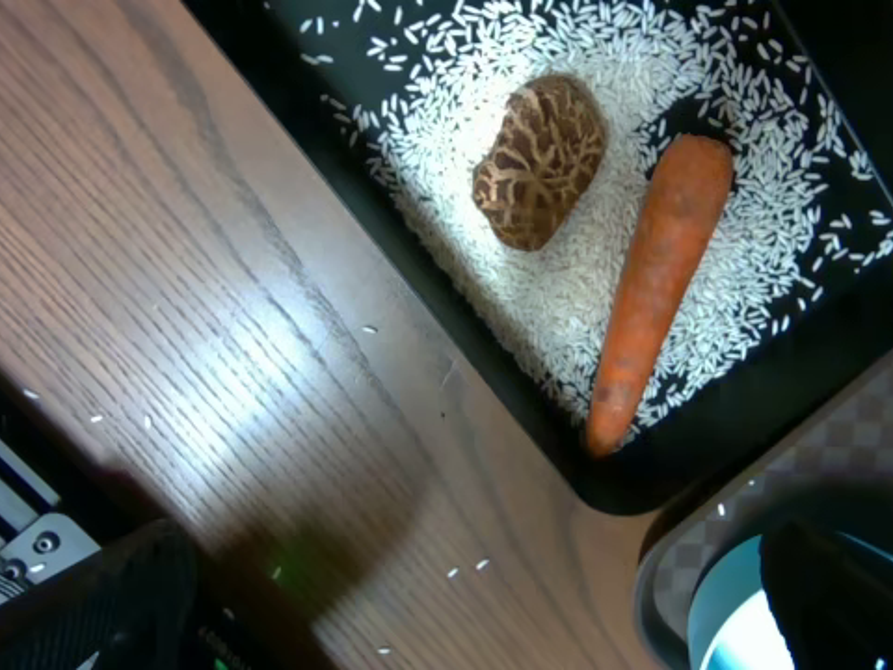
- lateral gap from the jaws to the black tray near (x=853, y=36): 134 mm right
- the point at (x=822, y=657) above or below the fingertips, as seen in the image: below
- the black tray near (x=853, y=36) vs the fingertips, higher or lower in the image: higher
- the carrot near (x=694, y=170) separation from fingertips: 171 mm
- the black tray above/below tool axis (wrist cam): 75 mm up
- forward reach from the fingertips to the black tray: 168 mm
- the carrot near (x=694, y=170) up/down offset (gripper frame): 31 mm up
